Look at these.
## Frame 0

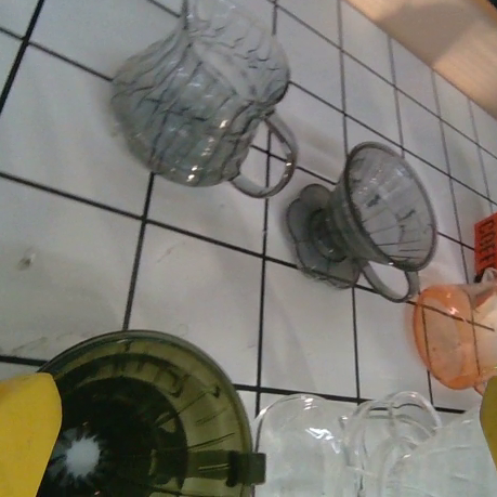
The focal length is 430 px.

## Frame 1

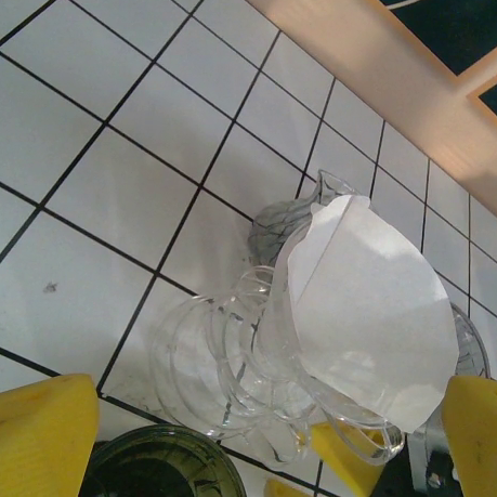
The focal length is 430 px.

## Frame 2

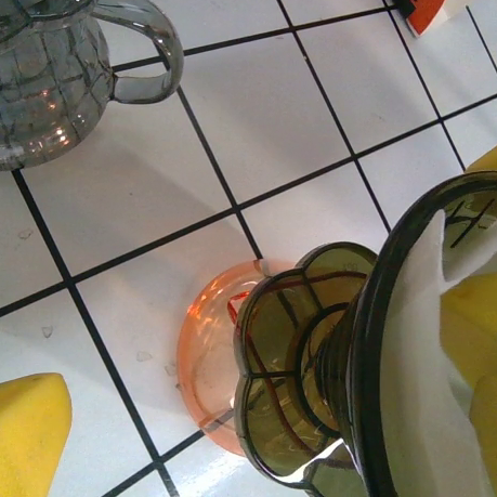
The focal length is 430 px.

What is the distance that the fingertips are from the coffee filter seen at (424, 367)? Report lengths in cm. 3.3 cm
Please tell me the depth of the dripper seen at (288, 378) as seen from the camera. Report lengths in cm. 15.4 cm
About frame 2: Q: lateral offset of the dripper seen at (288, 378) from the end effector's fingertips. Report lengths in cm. 0.7 cm to the right
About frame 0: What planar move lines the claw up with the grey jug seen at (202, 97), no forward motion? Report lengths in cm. 3.8 cm to the left, then 3.6 cm up
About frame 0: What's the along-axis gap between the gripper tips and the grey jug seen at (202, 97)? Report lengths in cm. 19.1 cm
